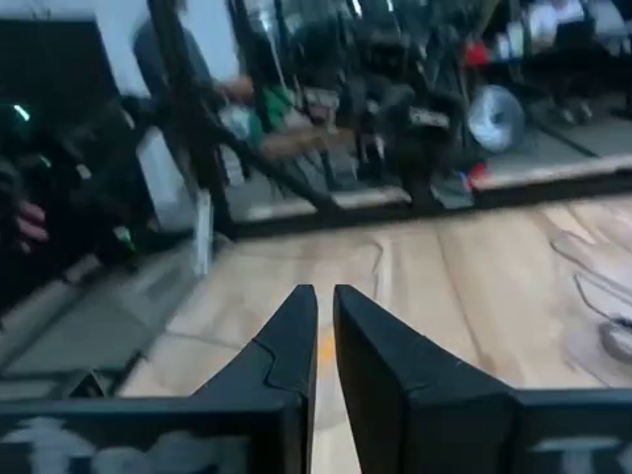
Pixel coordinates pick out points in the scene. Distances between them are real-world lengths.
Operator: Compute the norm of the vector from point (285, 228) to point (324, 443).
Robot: 48.9 cm
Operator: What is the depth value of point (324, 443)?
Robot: 34.8 cm
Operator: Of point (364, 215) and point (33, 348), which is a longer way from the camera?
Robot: point (33, 348)
